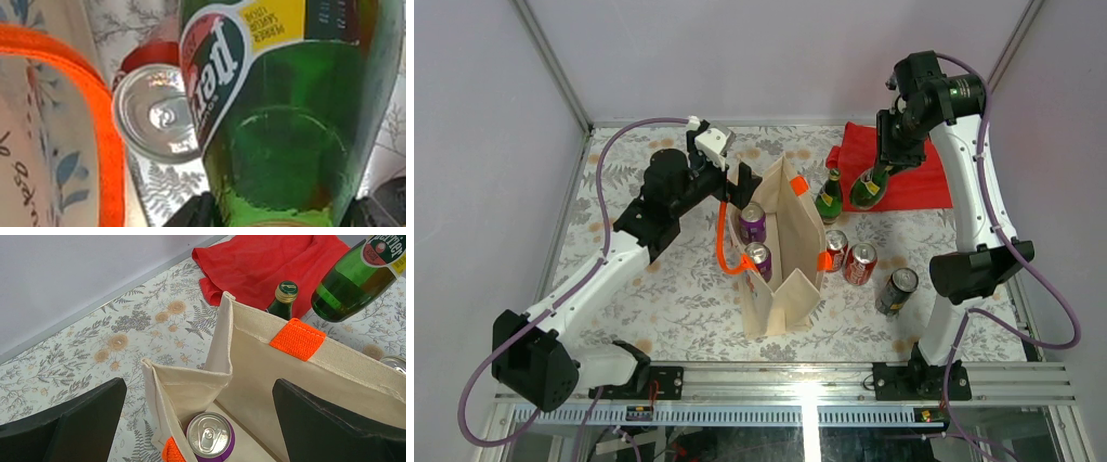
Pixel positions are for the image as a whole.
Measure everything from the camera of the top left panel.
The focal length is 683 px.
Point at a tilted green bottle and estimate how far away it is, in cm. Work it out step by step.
Position in the image: (287, 56)
Edge pixels: (195, 122), (380, 122)
Apparent span = 380 - 195 = 185 px
Physical span ≈ 4.4 cm
Depth = focal length × physical span / apparent span = 683 × 4.4 / 185 = 16.2 cm
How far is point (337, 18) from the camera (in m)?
0.160
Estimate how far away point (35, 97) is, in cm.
36.6
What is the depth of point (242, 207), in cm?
13.1
